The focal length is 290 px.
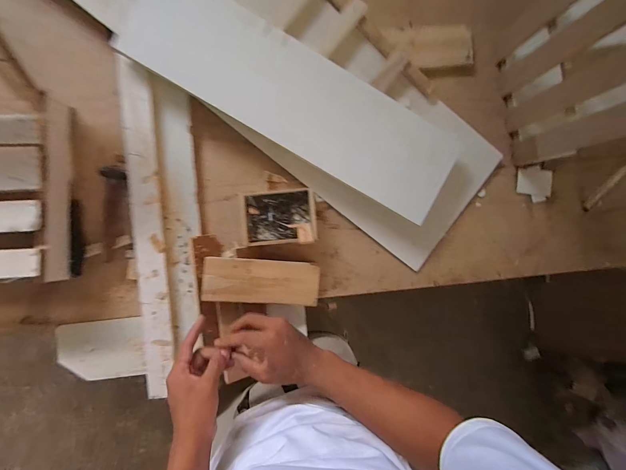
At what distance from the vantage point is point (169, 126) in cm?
55.6

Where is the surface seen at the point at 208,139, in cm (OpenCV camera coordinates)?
(-21.2, -19.3, 58.0)

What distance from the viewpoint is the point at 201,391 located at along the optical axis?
37.5cm

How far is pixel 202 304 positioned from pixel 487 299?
4.852 ft

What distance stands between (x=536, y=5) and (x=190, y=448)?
91.5cm

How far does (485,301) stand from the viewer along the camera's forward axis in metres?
1.494

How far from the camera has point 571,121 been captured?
1.666 ft

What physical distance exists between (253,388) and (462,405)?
4.652ft

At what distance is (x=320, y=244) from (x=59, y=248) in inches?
18.97

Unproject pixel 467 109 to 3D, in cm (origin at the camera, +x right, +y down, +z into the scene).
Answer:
(39.0, -31.6, 72.3)

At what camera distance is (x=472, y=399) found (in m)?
1.429

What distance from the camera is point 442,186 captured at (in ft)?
1.902

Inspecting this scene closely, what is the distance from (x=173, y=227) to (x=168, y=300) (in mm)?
141

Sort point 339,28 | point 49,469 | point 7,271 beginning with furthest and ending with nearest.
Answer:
point 49,469
point 339,28
point 7,271

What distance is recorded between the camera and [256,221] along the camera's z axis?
1.892 feet

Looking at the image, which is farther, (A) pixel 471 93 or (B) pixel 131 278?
(A) pixel 471 93

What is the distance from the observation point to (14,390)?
3.997 ft

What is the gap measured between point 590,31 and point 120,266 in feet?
2.999

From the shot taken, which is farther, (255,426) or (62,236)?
(62,236)

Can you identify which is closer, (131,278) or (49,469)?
(131,278)

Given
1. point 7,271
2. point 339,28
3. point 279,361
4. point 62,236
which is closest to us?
point 279,361

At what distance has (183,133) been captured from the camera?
1.855 ft

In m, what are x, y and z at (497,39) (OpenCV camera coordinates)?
(0.397, -0.420, 0.619)
